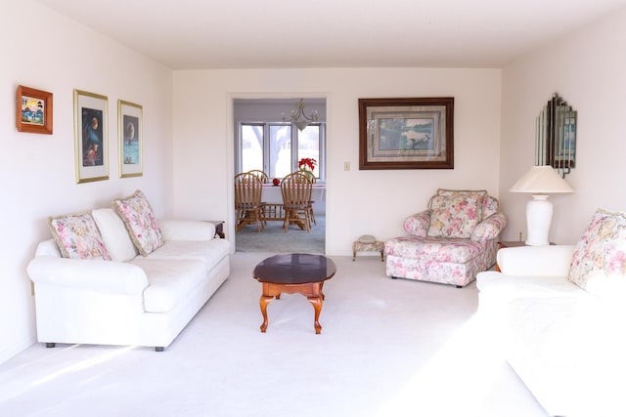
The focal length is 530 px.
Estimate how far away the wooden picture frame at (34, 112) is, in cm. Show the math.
Endpoints: (33, 87), (33, 133)
Physical size ≈ 29.6 cm
Size in pixels = 133 - 87 = 46 px
Depth = focal length × physical size / size in pixels = 530 × 29.6 / 46 = 341.0 cm
